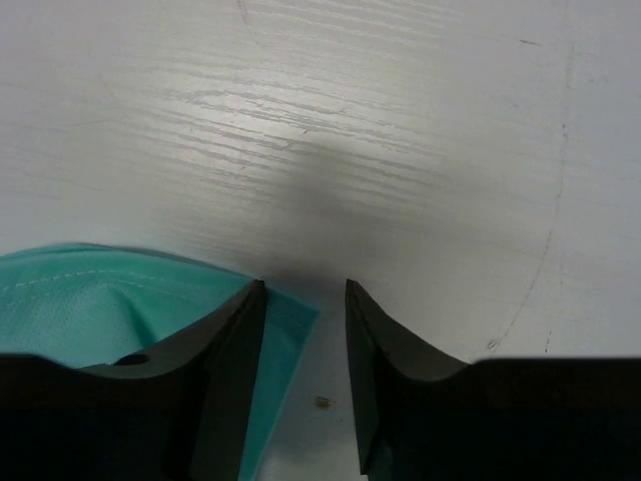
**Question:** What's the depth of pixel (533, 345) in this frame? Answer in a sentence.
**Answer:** The z-distance from the camera to pixel (533, 345) is 6.3 in.

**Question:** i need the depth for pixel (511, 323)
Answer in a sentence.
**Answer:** The depth of pixel (511, 323) is 6.2 in.

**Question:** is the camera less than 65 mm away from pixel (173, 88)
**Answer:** No

